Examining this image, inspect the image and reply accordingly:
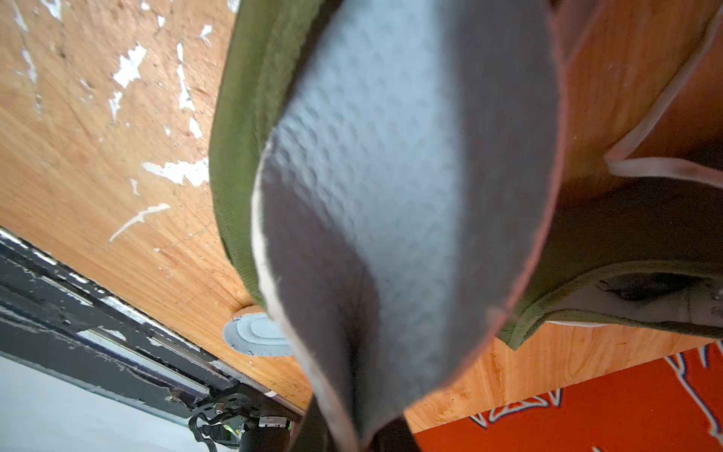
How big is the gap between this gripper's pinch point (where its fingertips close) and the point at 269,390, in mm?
281

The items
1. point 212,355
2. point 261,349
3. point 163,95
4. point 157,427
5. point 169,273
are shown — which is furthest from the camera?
point 157,427

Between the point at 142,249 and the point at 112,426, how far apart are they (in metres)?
0.301

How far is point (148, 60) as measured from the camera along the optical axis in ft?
0.372

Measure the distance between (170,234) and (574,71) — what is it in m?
0.257

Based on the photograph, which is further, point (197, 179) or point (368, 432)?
point (197, 179)

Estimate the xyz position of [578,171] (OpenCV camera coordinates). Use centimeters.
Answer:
(15.6, -3.1, 17.6)

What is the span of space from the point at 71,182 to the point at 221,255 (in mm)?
86

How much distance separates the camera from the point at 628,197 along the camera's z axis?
6.96 inches

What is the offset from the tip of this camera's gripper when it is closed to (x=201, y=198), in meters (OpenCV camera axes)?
(-0.093, -0.063, 0.059)

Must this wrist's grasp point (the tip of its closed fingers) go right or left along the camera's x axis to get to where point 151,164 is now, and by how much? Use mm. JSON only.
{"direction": "left", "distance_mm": 112}

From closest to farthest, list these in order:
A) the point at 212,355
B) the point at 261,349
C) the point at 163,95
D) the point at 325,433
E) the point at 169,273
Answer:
the point at 325,433
the point at 163,95
the point at 169,273
the point at 261,349
the point at 212,355

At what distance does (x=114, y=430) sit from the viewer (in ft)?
1.035

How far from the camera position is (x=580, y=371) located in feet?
1.267

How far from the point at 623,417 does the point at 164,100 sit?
0.710 metres

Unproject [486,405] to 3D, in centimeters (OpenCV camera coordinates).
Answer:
(22.1, 28.7, 42.2)

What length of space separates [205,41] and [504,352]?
0.403 meters

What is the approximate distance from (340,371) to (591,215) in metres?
0.197

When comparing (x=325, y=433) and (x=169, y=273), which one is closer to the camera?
(x=325, y=433)

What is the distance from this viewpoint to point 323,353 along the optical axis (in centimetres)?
7.1

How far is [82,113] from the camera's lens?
12.2 cm

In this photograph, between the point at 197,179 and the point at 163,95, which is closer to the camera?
the point at 163,95

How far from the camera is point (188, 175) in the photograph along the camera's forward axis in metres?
0.145

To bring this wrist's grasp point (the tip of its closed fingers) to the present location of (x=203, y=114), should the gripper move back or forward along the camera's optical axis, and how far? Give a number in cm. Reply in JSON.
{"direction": "forward", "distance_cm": 3.3}

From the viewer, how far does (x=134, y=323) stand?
8.46 inches

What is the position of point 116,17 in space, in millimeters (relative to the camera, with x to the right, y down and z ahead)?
(-98, -78, 104)

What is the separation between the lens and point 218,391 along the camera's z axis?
0.297 m
